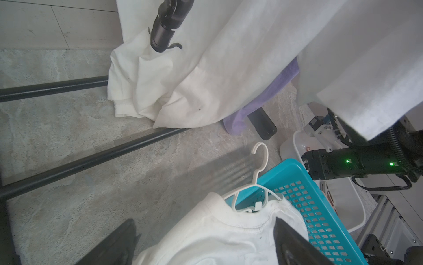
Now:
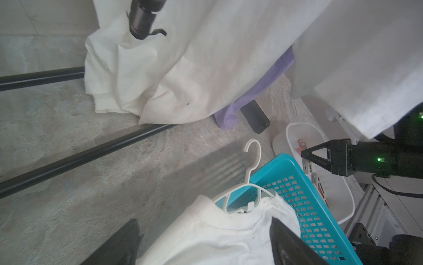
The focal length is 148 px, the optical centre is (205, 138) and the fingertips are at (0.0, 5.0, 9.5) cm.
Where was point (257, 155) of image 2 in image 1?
[265, 158]
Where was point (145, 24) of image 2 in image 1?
[165, 39]
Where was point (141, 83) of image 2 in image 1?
[157, 90]
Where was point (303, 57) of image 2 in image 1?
[308, 67]
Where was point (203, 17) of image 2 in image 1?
[216, 33]
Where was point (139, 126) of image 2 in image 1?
[153, 129]
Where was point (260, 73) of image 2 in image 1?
[267, 81]
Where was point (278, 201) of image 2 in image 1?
[285, 205]
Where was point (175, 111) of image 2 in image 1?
[187, 115]
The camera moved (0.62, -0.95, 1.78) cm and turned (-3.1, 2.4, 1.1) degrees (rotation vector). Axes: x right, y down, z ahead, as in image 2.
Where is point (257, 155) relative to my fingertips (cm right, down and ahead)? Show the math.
Same point in image 1: (265, 158)
Lens distortion: small
With the camera's turn undone = (265, 158) rotated by (3.1, -2.4, -1.1) degrees = (258, 149)
Disparity in y = 149 - 155 = -6 px, too small to triangulate
Depth ~ 23.1 cm
Right of the camera ~ 8.2 cm
Down from the camera ~ 2.5 cm
From the fingertips = (right, down, depth) - fingertips = (8.2, 2.5, 23.1) - (0.0, 5.0, 9.5) = (8.2, -2.5, 13.6) cm
Between the fingers? no
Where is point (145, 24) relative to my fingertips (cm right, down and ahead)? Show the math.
Same point in image 1: (165, 39)
Lens distortion: small
With the camera's turn undone = (165, 39) rotated by (3.1, -2.4, -1.1) degrees = (154, 26)
Disparity in x = 154 - 145 = 9 px, too small to triangulate
Depth ~ 19.8 cm
Right of the camera ~ -8.0 cm
Down from the camera ~ -14.3 cm
From the fingertips = (right, down, depth) - fingertips = (-8.0, -14.3, 19.8) - (0.0, 5.0, 9.5) = (-8.0, -19.3, 10.3) cm
Between the fingers? no
